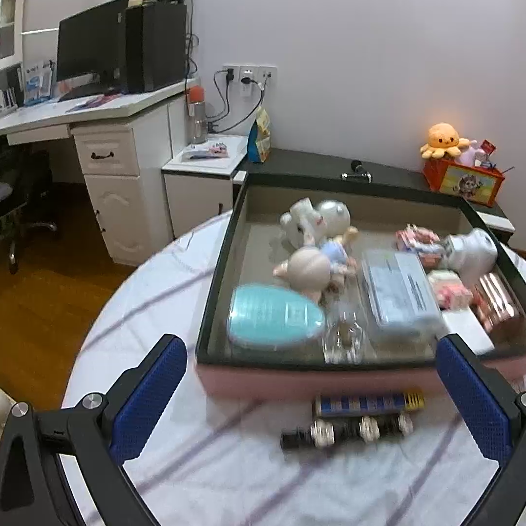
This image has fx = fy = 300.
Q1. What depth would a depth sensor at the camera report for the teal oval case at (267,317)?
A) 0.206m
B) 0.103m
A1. A

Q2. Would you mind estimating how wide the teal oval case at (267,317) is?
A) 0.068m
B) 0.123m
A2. A

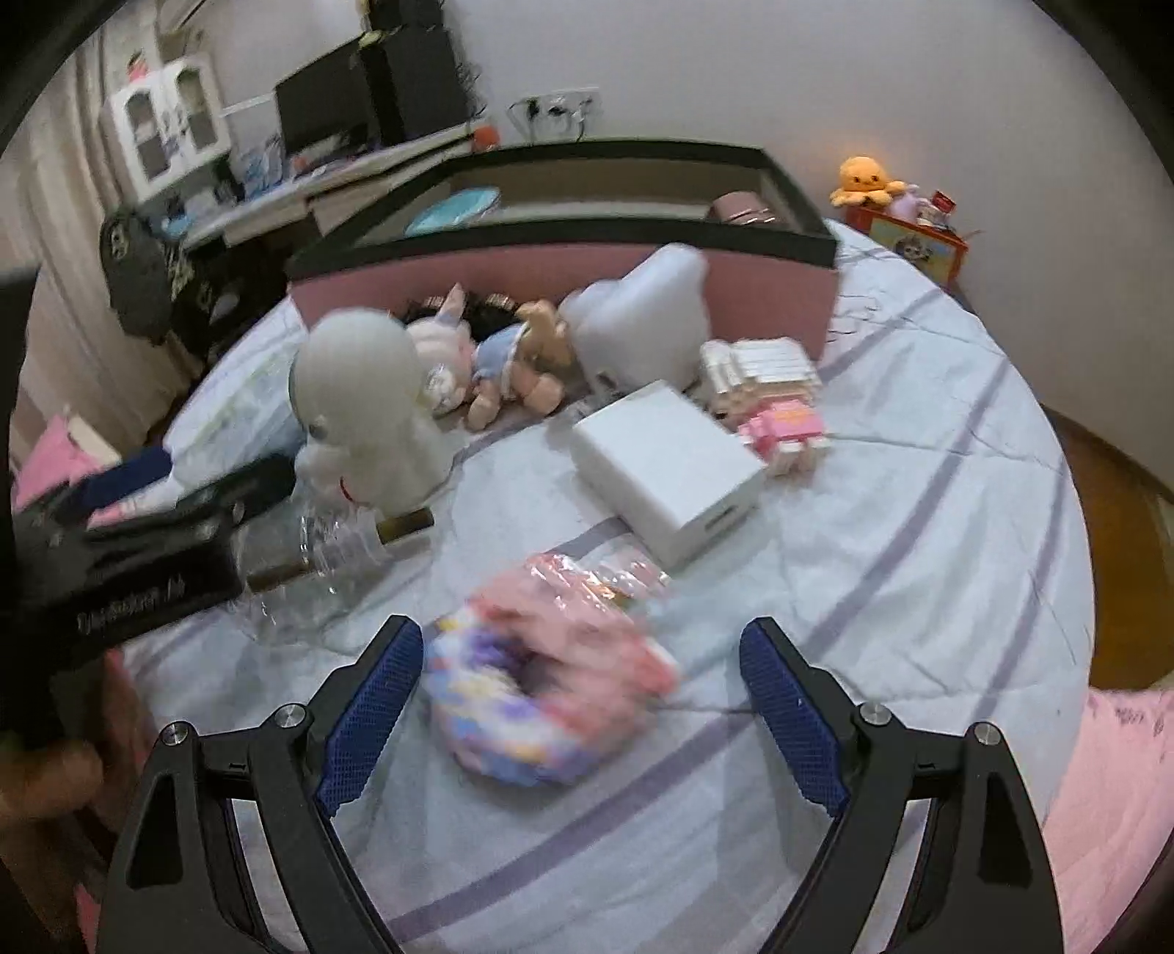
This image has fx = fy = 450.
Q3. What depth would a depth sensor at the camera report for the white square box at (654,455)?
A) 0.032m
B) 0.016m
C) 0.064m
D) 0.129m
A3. D

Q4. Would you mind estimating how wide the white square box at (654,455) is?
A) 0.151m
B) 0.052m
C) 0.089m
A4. B

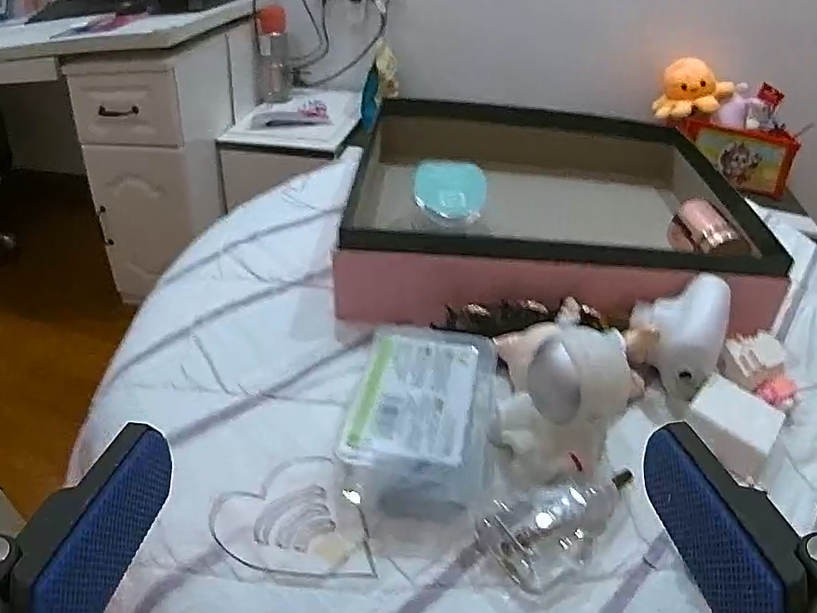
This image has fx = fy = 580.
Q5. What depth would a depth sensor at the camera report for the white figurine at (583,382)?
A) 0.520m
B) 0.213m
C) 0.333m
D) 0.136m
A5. B

